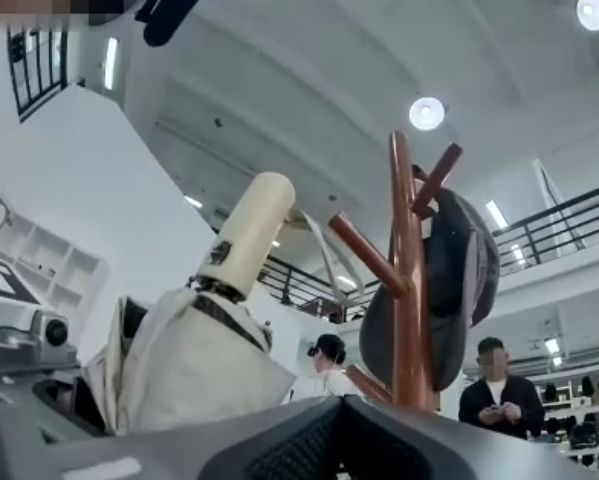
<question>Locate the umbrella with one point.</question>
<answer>(x=185, y=347)</answer>
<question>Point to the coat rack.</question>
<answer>(x=407, y=286)</answer>
